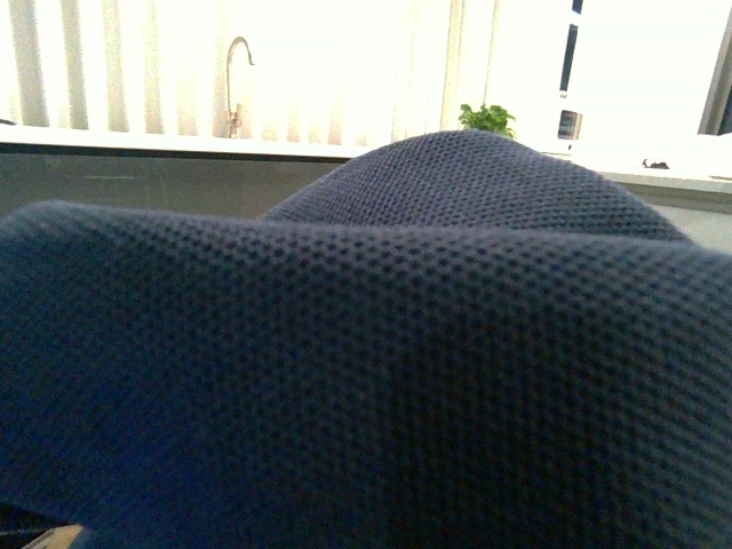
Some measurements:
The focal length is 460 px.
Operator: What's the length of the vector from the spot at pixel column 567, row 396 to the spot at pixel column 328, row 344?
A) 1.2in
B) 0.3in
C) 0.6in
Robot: A
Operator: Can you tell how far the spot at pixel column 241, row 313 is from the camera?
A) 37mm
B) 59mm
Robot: B
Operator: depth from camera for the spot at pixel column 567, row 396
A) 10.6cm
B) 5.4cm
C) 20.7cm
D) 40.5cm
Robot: B
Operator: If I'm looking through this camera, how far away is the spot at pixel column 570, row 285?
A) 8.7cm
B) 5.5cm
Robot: B
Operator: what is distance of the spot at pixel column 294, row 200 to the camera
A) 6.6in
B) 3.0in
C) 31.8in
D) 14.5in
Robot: B
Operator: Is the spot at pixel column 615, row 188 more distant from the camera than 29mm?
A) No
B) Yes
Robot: B
